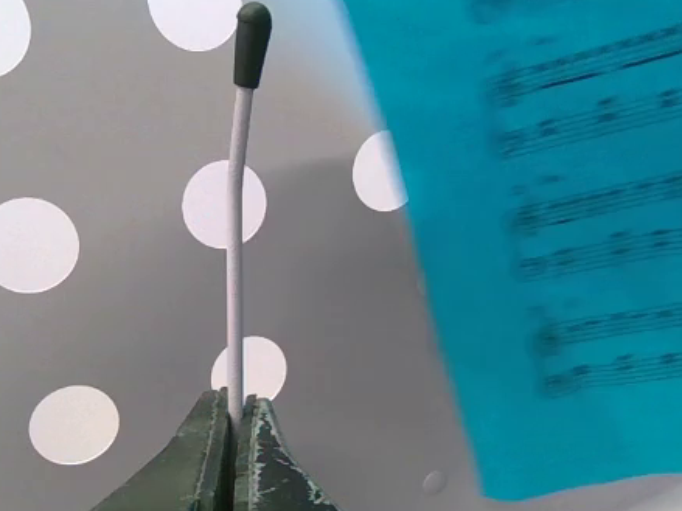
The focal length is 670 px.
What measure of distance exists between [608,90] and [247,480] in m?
0.116

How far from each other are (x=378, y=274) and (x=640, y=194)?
0.064 metres

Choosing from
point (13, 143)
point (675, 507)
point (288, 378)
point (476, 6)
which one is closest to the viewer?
point (13, 143)

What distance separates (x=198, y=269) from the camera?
0.154 m

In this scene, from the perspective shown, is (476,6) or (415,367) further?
(415,367)

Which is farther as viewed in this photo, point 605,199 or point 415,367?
point 415,367

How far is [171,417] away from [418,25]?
107 mm

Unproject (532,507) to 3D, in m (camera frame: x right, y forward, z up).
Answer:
(0.064, 0.227, -0.085)

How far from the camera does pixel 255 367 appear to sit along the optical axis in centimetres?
16.6

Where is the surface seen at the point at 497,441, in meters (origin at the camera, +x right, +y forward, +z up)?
(0.045, 0.196, -0.054)

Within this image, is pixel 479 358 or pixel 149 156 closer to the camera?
pixel 149 156

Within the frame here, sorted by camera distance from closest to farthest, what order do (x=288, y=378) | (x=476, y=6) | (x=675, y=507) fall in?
(x=476, y=6) → (x=288, y=378) → (x=675, y=507)

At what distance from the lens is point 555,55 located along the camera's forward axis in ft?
0.503

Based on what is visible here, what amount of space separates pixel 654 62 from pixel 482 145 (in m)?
0.038

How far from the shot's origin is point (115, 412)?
0.151 meters

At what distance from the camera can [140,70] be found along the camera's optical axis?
0.456ft

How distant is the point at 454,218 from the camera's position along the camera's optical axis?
171 millimetres

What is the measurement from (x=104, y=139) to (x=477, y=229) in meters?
0.092

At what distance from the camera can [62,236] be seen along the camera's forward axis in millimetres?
137

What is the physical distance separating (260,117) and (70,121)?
0.138ft

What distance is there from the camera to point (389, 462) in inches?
7.63

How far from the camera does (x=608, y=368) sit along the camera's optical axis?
181 millimetres

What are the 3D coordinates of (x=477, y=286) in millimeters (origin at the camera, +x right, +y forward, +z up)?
(35, 178, -8)
